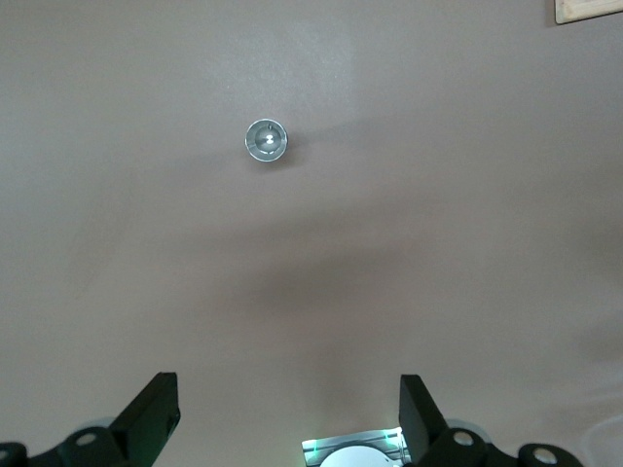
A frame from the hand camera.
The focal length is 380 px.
dist the spot at <52, 217> to the jigger at <265, 143>? Reply in plain English.
Answer:
Measured point to point, the spot at <52, 217> and the jigger at <265, 143> are 13.6 in apart.
Estimate depth: the spot at <169, 118>. Reply in plain English.
Answer:
Relative to the camera, the spot at <169, 118> sits at a depth of 20.9 in.
50 in — is the spot at <389, 309> closer than that to the camera? (Y/N)
Answer:
Y
I'd like to know which is nearer the camera: the jigger at <265, 143> or the spot at <128, 375>. Reply in plain English.
Answer:
The jigger at <265, 143> and the spot at <128, 375> differ in depth, and the closer of them is the jigger at <265, 143>.
What's the camera depth reading for the spot at <484, 204>? Reply in plain English.
Answer:
By my estimate, the spot at <484, 204> is 22.8 in from the camera.
Camera distance of the spot at <289, 234>? Reply in plain English.
Answer:
The spot at <289, 234> appears at a camera distance of 23.0 in.
Is the camera more than 30 in away from the spot at <52, 217>? (Y/N)
Answer:
N
please estimate depth for the spot at <224, 195>
Reply in plain English.
Answer:
In this image, the depth of the spot at <224, 195> is roughly 22.2 in.
